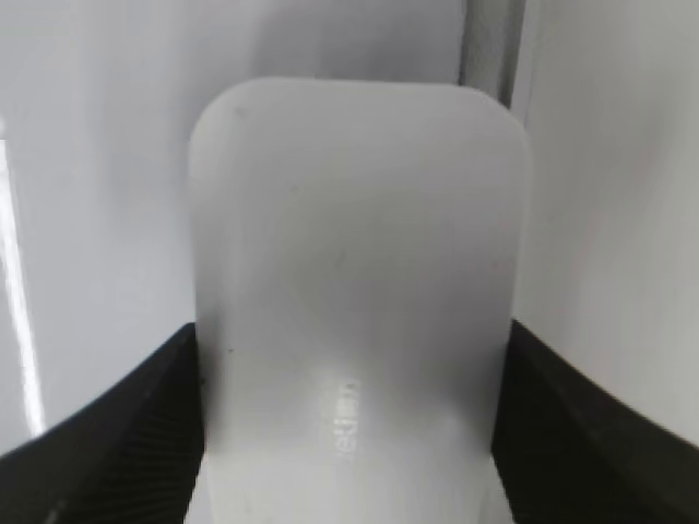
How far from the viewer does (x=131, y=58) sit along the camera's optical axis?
0.15 m

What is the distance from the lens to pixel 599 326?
169mm

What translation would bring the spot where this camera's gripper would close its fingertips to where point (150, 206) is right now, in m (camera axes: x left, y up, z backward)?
(0.058, 0.036, -0.037)

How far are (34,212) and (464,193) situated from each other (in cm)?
13.1

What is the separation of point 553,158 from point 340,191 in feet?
0.28

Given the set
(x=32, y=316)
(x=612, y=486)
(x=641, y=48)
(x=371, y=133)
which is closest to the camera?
(x=612, y=486)

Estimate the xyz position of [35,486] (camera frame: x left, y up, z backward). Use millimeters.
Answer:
(37, -28, -62)

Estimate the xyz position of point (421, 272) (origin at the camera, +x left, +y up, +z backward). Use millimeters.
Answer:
(-13, -6, -101)

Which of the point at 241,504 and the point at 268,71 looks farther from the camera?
the point at 268,71

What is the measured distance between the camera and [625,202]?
15.7 centimetres

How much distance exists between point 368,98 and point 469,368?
55 millimetres

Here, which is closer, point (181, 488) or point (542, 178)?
point (181, 488)

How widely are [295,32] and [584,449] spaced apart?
0.388 ft

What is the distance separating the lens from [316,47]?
0.14 metres

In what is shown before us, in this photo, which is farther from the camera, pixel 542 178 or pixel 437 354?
pixel 542 178

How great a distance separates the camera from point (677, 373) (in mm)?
172

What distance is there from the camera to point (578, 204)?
157 mm

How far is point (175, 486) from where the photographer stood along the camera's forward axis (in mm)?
93

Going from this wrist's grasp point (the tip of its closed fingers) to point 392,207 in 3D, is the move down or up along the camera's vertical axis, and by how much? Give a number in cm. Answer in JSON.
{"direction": "up", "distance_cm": 3.2}

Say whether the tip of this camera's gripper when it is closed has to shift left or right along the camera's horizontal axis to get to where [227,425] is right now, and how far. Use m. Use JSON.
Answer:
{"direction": "left", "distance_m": 0.024}

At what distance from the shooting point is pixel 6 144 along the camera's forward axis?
155mm

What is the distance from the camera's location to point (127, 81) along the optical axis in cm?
14.8

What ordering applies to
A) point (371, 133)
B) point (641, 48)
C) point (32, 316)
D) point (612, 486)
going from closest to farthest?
1. point (612, 486)
2. point (371, 133)
3. point (641, 48)
4. point (32, 316)

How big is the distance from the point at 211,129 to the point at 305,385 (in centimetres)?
5.2

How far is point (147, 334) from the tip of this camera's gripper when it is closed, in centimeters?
8.1

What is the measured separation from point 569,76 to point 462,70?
1.16 inches

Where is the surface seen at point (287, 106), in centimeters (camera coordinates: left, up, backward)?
(1.1, 2.4, -9.4)
